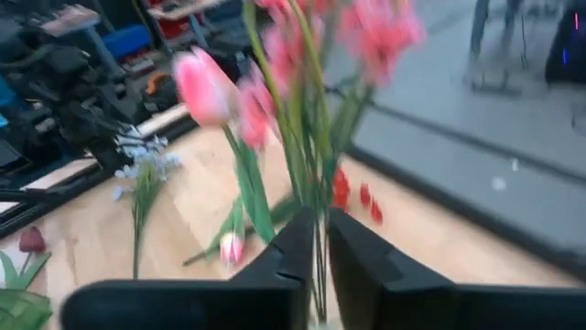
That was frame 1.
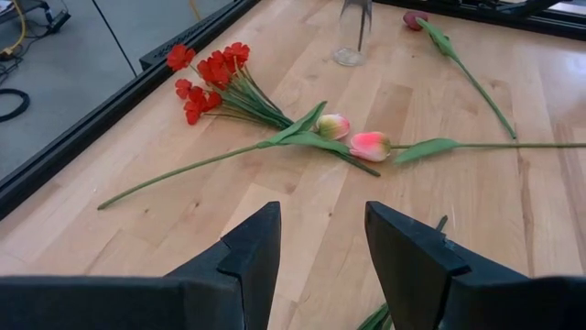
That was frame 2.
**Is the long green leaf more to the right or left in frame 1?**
left

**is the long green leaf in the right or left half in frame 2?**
right

